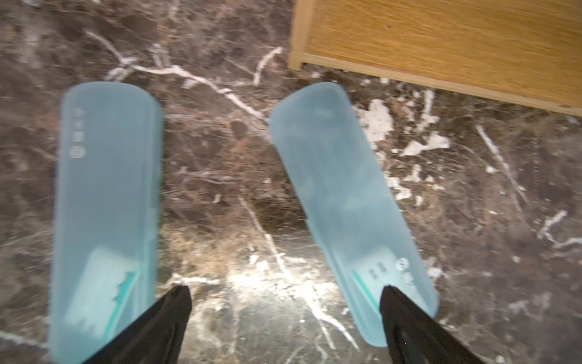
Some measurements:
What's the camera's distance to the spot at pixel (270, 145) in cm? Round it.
Around 19 cm
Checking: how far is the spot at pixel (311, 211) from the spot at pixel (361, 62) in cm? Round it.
Around 13 cm
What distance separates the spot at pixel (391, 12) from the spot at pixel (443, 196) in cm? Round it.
Around 16 cm
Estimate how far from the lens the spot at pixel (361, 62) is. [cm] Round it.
Around 17 cm
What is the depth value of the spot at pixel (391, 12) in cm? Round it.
Around 18 cm
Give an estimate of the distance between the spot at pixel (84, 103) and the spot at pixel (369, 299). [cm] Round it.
Around 29 cm
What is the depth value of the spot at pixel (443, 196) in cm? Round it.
Around 20 cm
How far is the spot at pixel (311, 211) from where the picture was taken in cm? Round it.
Around 19 cm
